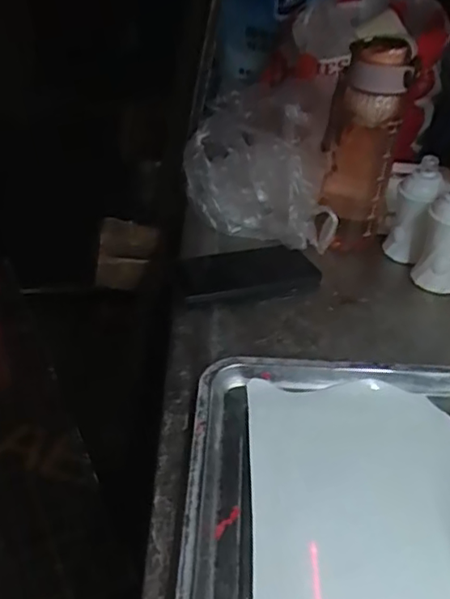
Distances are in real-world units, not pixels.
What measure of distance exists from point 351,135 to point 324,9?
36.7 cm

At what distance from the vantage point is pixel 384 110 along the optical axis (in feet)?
2.076

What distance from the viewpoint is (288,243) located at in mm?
684

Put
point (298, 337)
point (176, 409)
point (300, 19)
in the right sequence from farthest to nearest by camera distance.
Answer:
1. point (300, 19)
2. point (298, 337)
3. point (176, 409)

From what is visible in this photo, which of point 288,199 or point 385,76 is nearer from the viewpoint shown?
point 385,76

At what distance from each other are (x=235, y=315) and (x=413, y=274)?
0.213 m

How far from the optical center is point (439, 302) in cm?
64.7

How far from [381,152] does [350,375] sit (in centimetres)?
26.4

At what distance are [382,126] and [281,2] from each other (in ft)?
1.290

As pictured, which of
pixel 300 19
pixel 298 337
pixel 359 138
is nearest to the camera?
pixel 298 337

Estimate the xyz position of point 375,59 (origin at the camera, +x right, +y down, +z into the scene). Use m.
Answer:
(0.152, -0.242, 0.608)

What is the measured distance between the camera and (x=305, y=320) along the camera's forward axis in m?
0.600

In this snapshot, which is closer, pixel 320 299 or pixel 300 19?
pixel 320 299

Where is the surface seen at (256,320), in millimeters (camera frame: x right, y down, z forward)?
(32, 22, 611)

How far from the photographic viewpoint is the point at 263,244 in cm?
71.2

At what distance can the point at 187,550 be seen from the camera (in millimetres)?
376

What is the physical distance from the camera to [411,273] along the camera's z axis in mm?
671

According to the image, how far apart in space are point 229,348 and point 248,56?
0.624 m

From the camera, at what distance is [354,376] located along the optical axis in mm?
520

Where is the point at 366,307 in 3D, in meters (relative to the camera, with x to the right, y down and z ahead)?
(0.150, 0.008, 0.627)

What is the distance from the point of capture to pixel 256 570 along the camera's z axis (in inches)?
15.02

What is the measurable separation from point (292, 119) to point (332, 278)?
0.652ft
